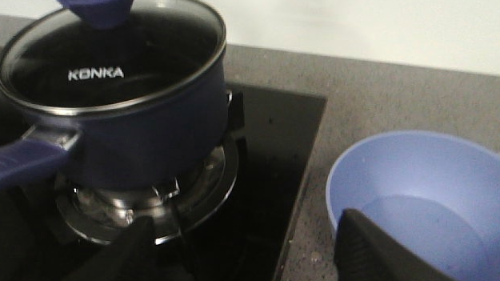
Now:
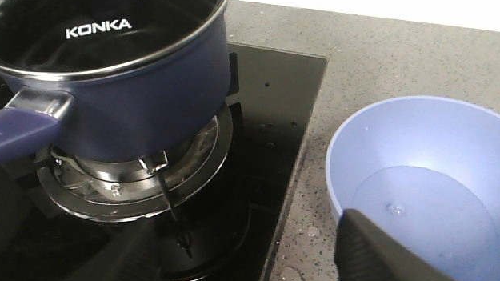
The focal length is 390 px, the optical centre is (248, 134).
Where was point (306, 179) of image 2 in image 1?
[308, 208]
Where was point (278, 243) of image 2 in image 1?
[283, 267]
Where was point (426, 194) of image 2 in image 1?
[422, 221]
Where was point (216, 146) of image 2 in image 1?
[223, 177]
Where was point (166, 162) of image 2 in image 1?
[177, 189]
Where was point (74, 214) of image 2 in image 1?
[91, 239]
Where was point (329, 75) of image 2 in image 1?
[328, 113]
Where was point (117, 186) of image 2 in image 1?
[131, 212]
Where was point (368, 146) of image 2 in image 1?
[365, 175]
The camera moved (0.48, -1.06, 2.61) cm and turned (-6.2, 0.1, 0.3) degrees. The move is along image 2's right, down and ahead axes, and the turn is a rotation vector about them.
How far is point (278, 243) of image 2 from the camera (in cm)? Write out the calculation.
Match in image 1: (283, 267)
Lens distortion: small
Without the rotation = (283, 267) rotated by (6.2, -0.1, -0.3) degrees = (282, 221)
Parallax in y = 221 − 243 = -22 px
Pixels from centre = 221 − 134 = 87 px
Depth = (focal length × move down − pixels from centre × move ahead) / parallax = (390 × (-1.06) − 87 × 2.61) / (-22) = (-413.4 − 227.07) / (-22) = -640.47 / (-22) = 29.1 cm
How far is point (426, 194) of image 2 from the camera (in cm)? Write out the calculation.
Match in image 1: (422, 221)
Lens distortion: small
Without the rotation = (422, 221) rotated by (6.2, -0.1, -0.3) degrees = (418, 177)
Parallax in y = 177 − 194 = -17 px
Pixels from centre = 177 − 134 = 43 px
Depth = (focal length × move down − pixels from centre × move ahead) / parallax = (390 × (-1.06) − 43 × 2.61) / (-17) = (-413.4 − 112.23) / (-17) = -525.63 / (-17) = 30.9 cm
